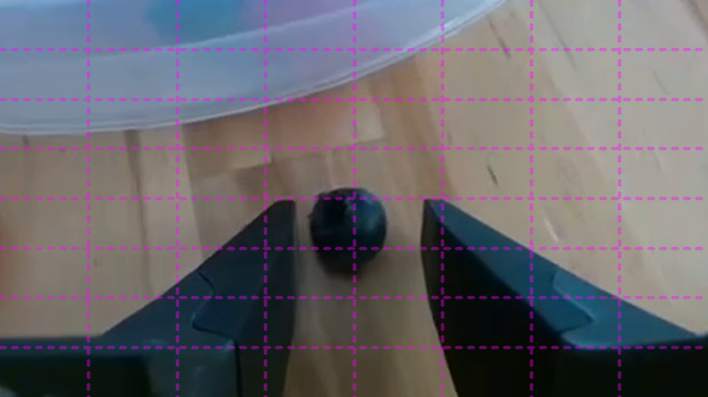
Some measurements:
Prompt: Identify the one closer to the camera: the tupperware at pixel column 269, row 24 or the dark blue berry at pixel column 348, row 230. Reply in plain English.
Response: The tupperware is in front.

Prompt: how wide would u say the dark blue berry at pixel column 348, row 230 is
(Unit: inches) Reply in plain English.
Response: About 0.6 in, judging by the image.

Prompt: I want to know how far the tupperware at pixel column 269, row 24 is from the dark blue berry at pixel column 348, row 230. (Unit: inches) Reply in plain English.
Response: About 1.7 in, straight-line.

